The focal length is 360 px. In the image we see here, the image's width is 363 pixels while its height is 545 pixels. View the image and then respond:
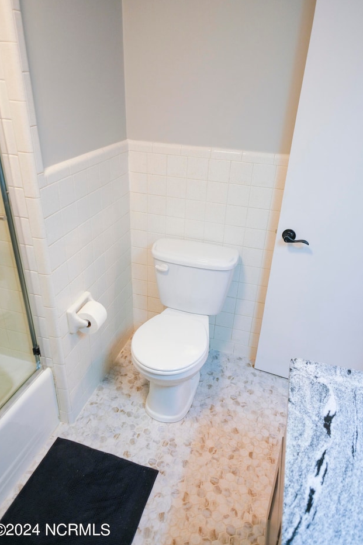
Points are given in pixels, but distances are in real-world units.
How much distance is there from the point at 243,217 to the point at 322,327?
73cm

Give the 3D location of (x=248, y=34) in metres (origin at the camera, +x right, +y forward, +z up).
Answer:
(0.29, 1.60, 1.04)

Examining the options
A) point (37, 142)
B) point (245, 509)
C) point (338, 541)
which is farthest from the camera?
point (245, 509)

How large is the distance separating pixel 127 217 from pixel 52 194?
2.44 feet

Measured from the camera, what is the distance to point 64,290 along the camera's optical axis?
157 cm

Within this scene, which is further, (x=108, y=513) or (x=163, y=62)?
(x=163, y=62)

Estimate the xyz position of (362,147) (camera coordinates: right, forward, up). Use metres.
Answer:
(0.77, 1.54, 0.53)

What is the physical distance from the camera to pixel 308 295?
6.22 feet

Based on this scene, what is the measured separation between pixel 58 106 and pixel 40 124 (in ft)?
0.47

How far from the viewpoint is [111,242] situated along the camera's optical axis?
6.44 feet

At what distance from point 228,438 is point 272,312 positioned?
0.69 metres

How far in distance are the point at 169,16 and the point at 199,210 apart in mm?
904

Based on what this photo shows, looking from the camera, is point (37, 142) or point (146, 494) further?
point (146, 494)

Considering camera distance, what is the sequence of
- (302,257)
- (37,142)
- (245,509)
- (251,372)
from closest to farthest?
1. (37,142)
2. (245,509)
3. (302,257)
4. (251,372)

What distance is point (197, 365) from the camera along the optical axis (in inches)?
66.7

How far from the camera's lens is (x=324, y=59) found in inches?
57.4

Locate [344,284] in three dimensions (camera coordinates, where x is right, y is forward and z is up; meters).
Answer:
(0.81, 1.81, -0.06)

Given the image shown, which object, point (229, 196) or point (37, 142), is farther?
point (229, 196)

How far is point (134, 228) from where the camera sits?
2.17m

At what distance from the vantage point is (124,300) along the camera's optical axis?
88.8 inches

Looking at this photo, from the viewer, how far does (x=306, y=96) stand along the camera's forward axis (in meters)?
1.53

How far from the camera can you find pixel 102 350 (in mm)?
2040

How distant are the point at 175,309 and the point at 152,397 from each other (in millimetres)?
485
